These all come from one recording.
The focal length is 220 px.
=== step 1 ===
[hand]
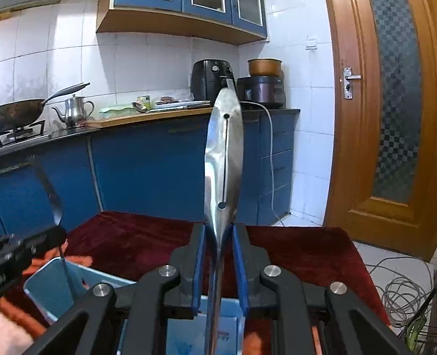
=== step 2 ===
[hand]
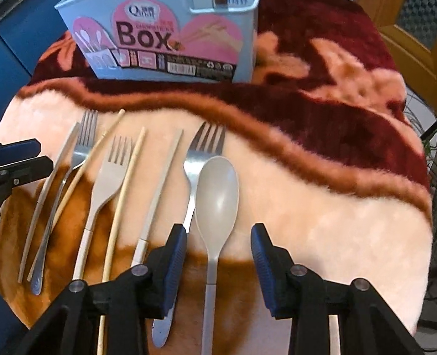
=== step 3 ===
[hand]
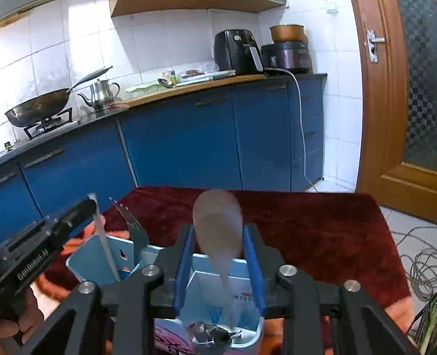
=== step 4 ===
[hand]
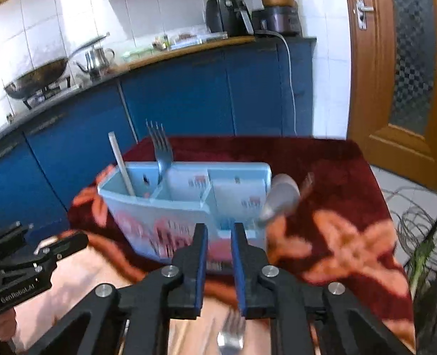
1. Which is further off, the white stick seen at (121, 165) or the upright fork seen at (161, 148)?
The white stick
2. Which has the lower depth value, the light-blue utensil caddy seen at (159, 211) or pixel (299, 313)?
Pixel (299, 313)
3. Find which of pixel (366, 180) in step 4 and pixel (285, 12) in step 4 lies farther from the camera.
Pixel (285, 12) in step 4
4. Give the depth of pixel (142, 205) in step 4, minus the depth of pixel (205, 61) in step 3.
-106.1 centimeters
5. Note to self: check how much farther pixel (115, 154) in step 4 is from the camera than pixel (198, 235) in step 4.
About 14.7 centimeters
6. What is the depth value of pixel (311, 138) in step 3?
About 130.1 centimeters
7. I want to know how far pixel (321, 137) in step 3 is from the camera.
About 136.7 centimeters
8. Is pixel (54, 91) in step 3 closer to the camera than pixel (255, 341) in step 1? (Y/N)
N
